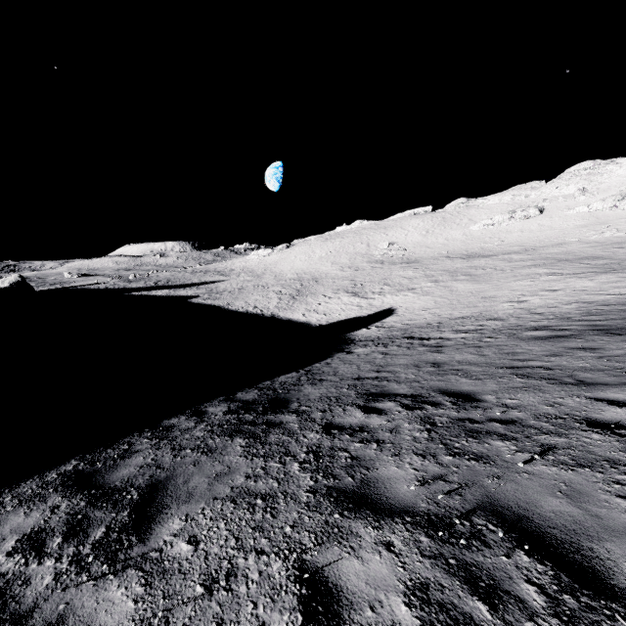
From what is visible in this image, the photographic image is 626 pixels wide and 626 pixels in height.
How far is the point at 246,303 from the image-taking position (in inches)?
1751

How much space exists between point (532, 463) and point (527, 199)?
276ft

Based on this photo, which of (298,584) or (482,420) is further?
(482,420)

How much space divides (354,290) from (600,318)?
3073 cm

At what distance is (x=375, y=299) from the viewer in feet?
125

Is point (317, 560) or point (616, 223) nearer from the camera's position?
point (317, 560)

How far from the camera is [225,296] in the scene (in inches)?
2003

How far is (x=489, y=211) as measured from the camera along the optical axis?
230ft

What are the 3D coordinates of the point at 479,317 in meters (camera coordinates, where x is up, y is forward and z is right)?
(-0.30, 21.48, 11.45)

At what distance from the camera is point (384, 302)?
3612 centimetres

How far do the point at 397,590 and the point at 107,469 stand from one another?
4683mm

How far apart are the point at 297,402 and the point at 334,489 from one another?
393 centimetres

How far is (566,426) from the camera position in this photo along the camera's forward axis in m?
4.72

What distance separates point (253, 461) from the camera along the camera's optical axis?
474 cm

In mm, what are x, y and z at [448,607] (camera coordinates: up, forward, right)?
(-2113, 2242, 970)

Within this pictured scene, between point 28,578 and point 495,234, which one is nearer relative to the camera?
point 28,578

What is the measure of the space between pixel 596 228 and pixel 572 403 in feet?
199

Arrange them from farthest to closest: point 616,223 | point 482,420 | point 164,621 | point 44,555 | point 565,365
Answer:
1. point 616,223
2. point 565,365
3. point 482,420
4. point 44,555
5. point 164,621

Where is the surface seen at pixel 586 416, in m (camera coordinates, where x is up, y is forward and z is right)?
(-1.64, 4.96, 4.33)

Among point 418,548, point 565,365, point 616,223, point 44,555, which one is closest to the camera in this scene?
point 418,548

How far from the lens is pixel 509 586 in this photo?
236 cm

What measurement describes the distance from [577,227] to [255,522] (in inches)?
2653

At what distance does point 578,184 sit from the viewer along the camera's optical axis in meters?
59.5
